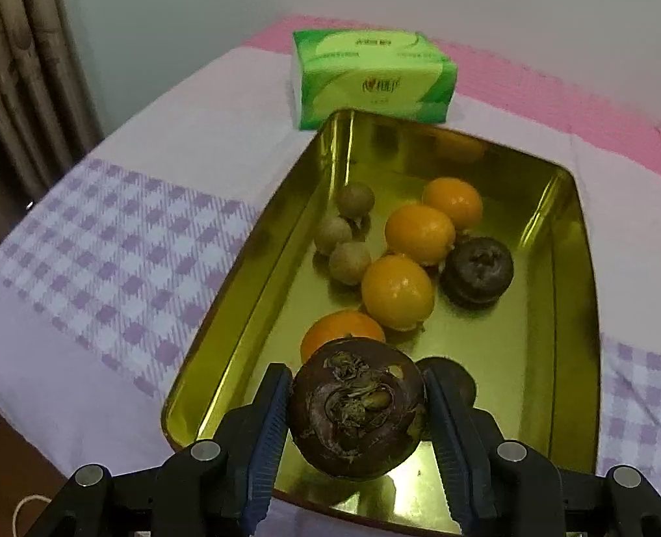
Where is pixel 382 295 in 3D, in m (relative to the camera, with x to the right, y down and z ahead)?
(0.026, 0.013, 0.196)

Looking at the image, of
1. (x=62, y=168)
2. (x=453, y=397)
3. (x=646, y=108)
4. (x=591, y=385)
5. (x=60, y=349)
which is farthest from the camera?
(x=62, y=168)

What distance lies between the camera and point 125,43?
69.5 cm

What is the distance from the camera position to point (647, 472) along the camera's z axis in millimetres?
154

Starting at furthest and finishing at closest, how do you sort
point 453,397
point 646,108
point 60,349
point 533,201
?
point 646,108, point 533,201, point 60,349, point 453,397

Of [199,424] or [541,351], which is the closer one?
[199,424]

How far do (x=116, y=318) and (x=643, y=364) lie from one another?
332mm

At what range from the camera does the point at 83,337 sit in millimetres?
204

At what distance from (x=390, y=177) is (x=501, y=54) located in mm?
329

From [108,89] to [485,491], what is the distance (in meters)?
1.09

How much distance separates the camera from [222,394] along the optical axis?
0.609 ft

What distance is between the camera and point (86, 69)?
31.71 inches

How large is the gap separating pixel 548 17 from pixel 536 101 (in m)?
0.13

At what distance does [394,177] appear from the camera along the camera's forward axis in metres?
0.29

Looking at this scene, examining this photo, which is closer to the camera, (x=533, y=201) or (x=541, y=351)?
(x=541, y=351)

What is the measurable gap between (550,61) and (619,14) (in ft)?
0.41

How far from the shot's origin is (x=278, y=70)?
1.312ft

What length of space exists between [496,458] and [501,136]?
338mm

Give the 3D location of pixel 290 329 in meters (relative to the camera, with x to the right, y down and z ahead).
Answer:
(-0.021, 0.033, 0.213)

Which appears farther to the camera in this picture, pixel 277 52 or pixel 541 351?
pixel 277 52

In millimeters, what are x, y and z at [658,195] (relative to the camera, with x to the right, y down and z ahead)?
(333, -76, 303)

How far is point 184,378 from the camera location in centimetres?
15.1

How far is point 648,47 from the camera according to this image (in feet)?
1.08
